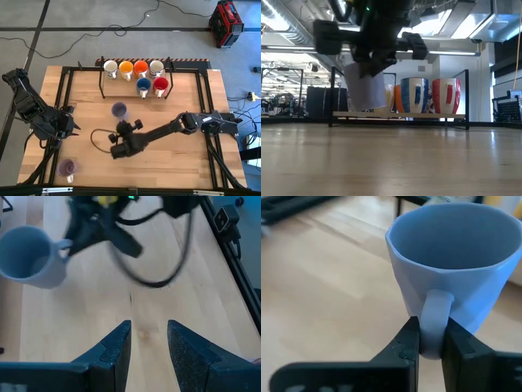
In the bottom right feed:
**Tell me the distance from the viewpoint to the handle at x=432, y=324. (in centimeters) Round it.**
Along the camera's viewing axis, the handle at x=432, y=324 is 9 centimeters out.

